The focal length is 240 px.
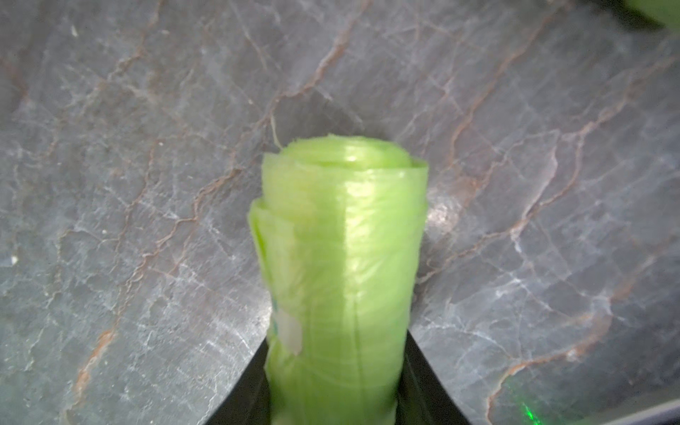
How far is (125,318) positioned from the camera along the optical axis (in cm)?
12.4

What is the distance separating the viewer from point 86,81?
3.81 inches

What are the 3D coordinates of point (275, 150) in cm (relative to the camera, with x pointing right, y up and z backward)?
(-2.5, 2.1, -9.8)

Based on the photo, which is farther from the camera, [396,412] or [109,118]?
[109,118]

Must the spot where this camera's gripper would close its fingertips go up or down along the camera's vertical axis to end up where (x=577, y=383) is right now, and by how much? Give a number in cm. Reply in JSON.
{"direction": "down", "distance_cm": 3.0}

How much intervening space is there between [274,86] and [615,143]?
0.132m

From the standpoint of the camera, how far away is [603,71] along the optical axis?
8.4cm

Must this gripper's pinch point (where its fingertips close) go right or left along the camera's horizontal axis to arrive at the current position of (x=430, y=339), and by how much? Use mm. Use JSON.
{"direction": "right", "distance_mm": 46}

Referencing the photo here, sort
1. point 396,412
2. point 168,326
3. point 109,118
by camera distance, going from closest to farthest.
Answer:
point 396,412, point 109,118, point 168,326

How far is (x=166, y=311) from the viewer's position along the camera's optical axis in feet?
0.399

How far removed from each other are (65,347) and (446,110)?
22.4 cm

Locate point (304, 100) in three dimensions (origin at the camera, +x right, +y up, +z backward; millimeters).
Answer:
(-12, 38, -93)

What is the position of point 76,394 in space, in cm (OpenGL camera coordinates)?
(-15.2, -10.4, -14.0)

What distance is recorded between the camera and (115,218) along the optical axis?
0.111m

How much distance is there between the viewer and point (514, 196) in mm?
97

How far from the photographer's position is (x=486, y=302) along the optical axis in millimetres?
109

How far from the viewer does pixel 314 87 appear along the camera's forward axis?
0.301ft

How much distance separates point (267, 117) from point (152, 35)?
51 millimetres

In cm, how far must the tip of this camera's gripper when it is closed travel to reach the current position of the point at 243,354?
6.1

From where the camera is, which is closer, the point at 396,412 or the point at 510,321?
the point at 396,412

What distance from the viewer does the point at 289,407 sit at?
6.6 cm

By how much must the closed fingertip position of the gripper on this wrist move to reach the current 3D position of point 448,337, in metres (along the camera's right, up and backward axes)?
(0.054, -0.009, -0.019)

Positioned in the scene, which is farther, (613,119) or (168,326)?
(168,326)

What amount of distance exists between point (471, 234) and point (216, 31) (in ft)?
0.415

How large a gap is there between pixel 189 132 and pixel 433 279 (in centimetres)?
12.1

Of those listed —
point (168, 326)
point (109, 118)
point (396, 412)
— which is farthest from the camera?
point (168, 326)

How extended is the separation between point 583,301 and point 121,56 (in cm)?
21.7
